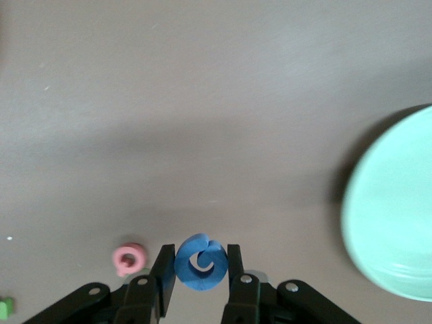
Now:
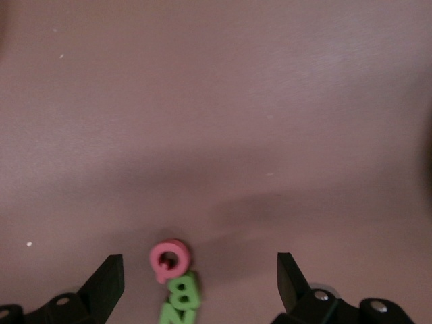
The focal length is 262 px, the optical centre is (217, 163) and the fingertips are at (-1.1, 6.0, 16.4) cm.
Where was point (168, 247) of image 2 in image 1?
[127, 250]
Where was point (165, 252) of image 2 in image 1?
[124, 253]
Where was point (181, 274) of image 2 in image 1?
[139, 270]
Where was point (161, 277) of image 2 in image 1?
[122, 273]
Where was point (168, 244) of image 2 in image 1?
[127, 247]
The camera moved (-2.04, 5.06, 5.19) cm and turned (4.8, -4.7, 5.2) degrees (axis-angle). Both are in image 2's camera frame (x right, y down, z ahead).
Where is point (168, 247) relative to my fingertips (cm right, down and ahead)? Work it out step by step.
In image 1: (127, 250)
Lens distortion: small
Without the rotation = (127, 250) rotated by (-4.8, 4.7, -5.2) degrees = (157, 280)
Disparity in y = 280 - 247 = 33 px
Pixels from centre = 280 - 163 = 117 px
Depth = (focal length * move down - pixels from centre * move ahead) / disparity = (262 * 5.06 - 117 * 5.19) / 33 = (1325.72 - 607.23) / 33 = 718.49 / 33 = 21.8 cm
Right of the camera = (x - centre x) * depth / focal length = (168 - 217) * 21.8 / 262 = -4.1 cm
Down from the camera = (y - centre y) * depth / focal length = (247 - 163) * 21.8 / 262 = 7.0 cm
From the fingertips = (right, down, depth) - fingertips = (-4.1, 7.0, 21.8) - (-1.1, 6.0, 16.4) = (-3.0, 1.0, 5.4) cm
Would the fingertips close on that exact spot? no
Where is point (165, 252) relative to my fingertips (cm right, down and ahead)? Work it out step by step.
In image 1: (124, 253)
Lens distortion: small
Without the rotation = (124, 253) rotated by (-4.8, 4.7, -5.2) degrees = (154, 283)
Disparity in y = 283 - 252 = 31 px
Pixels from centre = 283 - 163 = 120 px
Depth = (focal length * move down - pixels from centre * move ahead) / disparity = (262 * 5.06 - 120 * 5.19) / 31 = (1325.72 - 622.8) / 31 = 702.92 / 31 = 22.7 cm
Right of the camera = (x - centre x) * depth / focal length = (165 - 217) * 22.7 / 262 = -4.5 cm
Down from the camera = (y - centre y) * depth / focal length = (252 - 163) * 22.7 / 262 = 7.7 cm
From the fingertips = (right, down, depth) - fingertips = (-4.5, 7.7, 22.7) - (-1.1, 6.0, 16.4) = (-3.4, 1.7, 6.3) cm
Would the fingertips close on that exact spot? no
